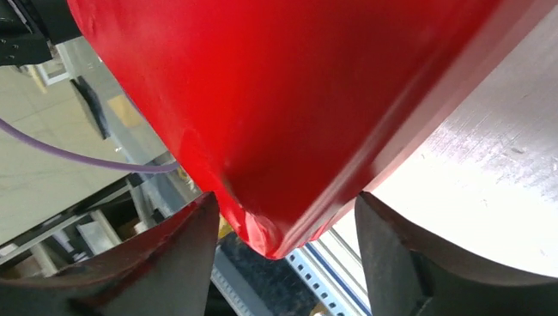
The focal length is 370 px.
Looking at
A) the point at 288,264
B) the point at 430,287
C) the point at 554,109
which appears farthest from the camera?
the point at 288,264

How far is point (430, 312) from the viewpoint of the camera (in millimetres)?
69

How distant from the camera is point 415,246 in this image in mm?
87

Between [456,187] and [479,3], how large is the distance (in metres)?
0.09

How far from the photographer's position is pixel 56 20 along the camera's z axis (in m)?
0.35

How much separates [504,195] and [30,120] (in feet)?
9.65

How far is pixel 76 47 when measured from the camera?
616 millimetres

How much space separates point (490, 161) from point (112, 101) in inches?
25.04

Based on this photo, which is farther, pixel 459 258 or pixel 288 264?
pixel 288 264

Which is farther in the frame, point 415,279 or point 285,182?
point 285,182

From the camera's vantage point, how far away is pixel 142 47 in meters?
0.16

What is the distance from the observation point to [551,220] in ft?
0.42

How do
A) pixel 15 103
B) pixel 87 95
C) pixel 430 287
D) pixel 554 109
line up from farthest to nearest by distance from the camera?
1. pixel 15 103
2. pixel 87 95
3. pixel 554 109
4. pixel 430 287

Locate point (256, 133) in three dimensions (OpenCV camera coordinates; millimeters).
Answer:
(-8, -9, 130)

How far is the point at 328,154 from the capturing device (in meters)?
0.12

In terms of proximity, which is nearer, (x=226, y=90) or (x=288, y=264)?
(x=226, y=90)

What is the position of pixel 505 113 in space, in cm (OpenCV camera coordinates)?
(7.6, -1.5, 12.1)

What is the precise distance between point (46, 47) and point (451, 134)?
0.36 meters

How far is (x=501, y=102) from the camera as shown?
120 millimetres

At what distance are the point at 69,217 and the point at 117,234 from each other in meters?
0.32

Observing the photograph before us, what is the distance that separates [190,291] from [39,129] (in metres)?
2.88

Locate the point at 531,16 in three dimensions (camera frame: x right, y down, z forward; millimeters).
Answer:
(68, -38, 96)

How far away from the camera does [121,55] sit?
0.583 feet
